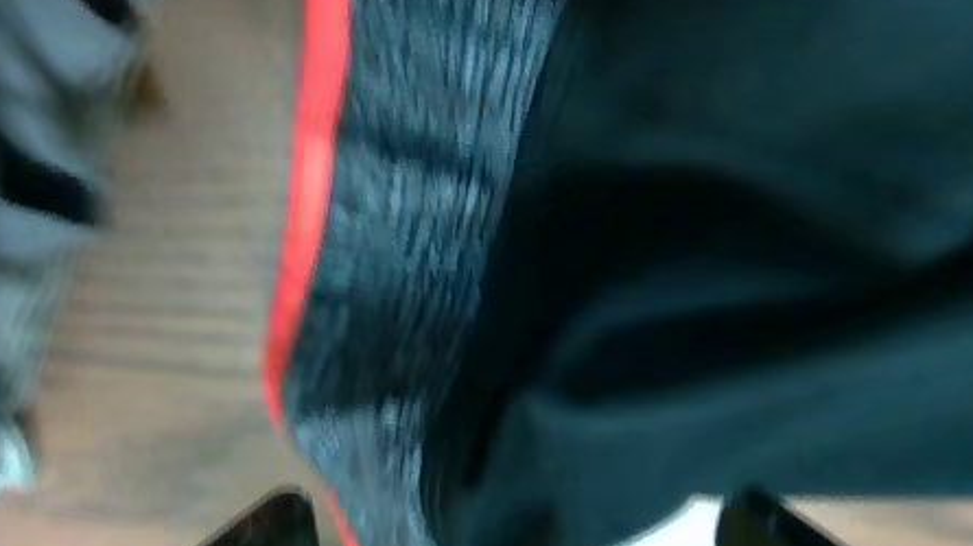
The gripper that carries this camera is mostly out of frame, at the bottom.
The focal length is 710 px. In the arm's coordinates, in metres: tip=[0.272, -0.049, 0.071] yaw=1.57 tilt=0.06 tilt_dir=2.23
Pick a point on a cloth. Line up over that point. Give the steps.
Cloth: pixel (842, 285)
Where the gripper would land: (498, 276)
Offset right in the image ≈ 0.086 m
Offset up in the image ≈ -0.003 m
Image right, in the arm's axes = (cos(yaw), sin(yaw)) = (cos(1.57), sin(1.57)) = (0.001, 1.000)
Image up, in the arm's axes = (-sin(yaw), cos(yaw)) = (-1.000, 0.001)
Move = offset right × image right + offset up × image up = 0.086 × (0.001, 1.000) + (-0.003) × (-1.000, 0.001) = (0.003, 0.086) m
Target = tip + move = (0.272, -0.049) + (0.003, 0.086) = (0.275, 0.037) m
Distance to move = √(0.003² + 0.086²) = 0.086 m
Already lined up (within 0.02 m)? 0.086 ≥ 0.02, so no
